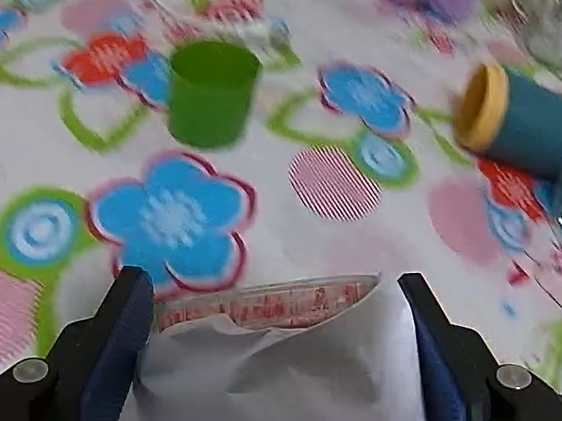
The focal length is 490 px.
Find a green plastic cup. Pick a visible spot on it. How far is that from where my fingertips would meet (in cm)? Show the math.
Where the fingertips would meet: pixel (266, 278), depth: about 13.1 cm
Green plastic cup: pixel (213, 104), depth: about 25.9 cm
Ahead = object depth - fingertip depth = 25.9 - 13.1 = 12.8 cm
Right of the fingertips: about -2.8 cm
Down from the fingertips: about -6.0 cm
Total distance = sqrt(ahead^2 + right^2 + down^2) = sqrt(12.8^2 + (-2.8)^2 + (-6.0)^2) = 14.4 cm
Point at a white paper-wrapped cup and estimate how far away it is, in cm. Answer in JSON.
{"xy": [279, 415], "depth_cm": 7.7}
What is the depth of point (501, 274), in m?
0.249
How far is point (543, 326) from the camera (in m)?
0.226
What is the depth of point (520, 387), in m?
0.069
